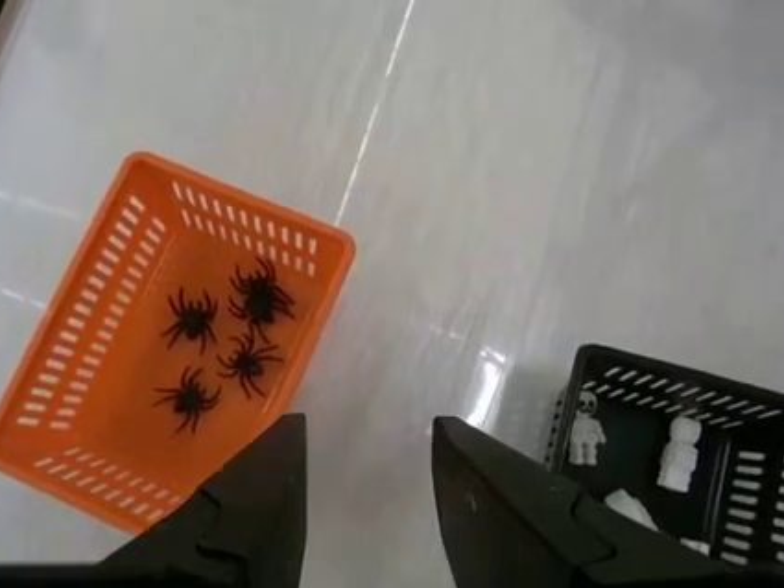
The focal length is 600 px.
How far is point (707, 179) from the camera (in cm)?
31.4
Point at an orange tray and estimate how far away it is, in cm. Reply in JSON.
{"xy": [83, 439], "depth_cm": 30.0}
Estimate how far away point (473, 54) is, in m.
0.331
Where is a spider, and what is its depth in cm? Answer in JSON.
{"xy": [190, 399], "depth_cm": 30.3}
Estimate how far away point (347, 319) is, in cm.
31.1
